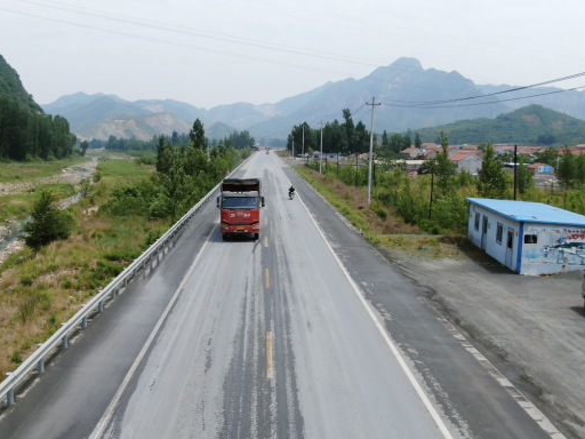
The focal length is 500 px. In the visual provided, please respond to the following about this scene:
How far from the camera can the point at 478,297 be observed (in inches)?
745

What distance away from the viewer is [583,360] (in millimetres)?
13219

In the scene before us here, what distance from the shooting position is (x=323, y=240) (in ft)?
94.2

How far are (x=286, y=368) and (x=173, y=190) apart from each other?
1001 inches

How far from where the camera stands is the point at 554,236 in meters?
23.2

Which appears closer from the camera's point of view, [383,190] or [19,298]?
[19,298]

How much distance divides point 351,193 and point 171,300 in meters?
36.2

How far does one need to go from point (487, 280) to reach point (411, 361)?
10814 mm

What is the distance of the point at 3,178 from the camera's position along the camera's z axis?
7603 cm

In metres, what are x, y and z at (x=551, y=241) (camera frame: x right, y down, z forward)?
(11.86, 1.02, 23.16)

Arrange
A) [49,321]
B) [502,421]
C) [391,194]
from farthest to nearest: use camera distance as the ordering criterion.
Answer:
[391,194]
[49,321]
[502,421]

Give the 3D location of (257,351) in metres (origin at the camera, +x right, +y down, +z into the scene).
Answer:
(-0.90, 3.40, 12.75)

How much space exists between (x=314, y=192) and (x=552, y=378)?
42.7m

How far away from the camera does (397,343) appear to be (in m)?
13.6

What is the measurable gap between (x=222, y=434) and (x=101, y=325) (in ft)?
23.1

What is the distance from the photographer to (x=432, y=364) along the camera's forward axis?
40.6ft

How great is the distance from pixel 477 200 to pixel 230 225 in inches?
587

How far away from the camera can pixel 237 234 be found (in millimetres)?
28141

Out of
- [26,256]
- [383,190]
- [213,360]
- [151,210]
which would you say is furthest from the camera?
[383,190]

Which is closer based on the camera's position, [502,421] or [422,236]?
[502,421]

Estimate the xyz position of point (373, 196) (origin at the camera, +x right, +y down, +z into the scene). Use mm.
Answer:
(7814, -2281, 48522)

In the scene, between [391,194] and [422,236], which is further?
[391,194]

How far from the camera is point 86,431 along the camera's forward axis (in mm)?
8844
